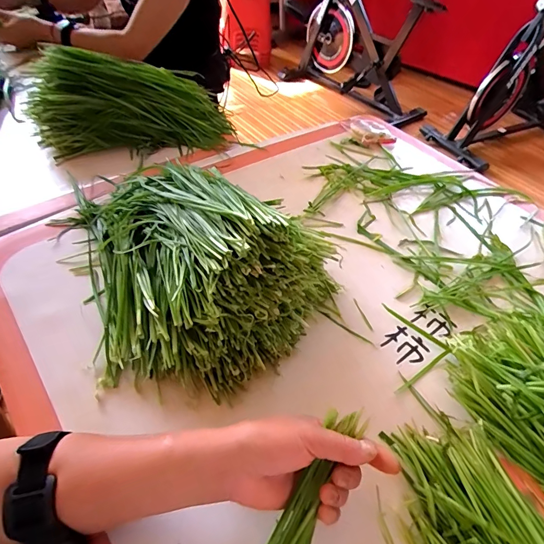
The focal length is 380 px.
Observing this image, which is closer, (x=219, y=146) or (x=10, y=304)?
(x=10, y=304)

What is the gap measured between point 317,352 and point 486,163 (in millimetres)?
2080

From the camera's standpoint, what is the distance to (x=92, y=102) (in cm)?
62.2

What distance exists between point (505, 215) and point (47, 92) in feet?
2.563

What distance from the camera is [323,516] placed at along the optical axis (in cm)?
28.8

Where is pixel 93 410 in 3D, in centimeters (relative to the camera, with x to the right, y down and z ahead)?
(-17.3, 13.4, 36.4)

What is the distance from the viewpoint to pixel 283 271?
1.233 feet

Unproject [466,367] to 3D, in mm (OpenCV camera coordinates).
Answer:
(201, 99, 388)

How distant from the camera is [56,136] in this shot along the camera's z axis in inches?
24.43

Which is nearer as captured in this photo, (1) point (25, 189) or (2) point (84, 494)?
(2) point (84, 494)

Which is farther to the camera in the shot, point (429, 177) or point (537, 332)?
point (429, 177)

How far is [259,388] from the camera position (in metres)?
0.391

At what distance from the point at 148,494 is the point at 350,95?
256.7 cm

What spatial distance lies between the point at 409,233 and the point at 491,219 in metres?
0.158

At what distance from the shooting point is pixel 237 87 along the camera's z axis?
2.068 meters

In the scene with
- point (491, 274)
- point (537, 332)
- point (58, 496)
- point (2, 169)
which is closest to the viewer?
point (58, 496)

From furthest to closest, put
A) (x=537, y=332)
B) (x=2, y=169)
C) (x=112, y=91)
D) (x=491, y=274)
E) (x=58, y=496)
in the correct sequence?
(x=2, y=169) → (x=112, y=91) → (x=491, y=274) → (x=537, y=332) → (x=58, y=496)

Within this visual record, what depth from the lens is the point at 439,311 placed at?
0.472 metres

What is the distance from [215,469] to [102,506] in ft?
0.275

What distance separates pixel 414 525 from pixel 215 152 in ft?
1.966

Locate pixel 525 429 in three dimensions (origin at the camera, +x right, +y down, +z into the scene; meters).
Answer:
(0.242, 0.150, 0.358)

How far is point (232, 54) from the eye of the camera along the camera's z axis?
3.682ft

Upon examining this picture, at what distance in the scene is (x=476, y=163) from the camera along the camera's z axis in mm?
2028
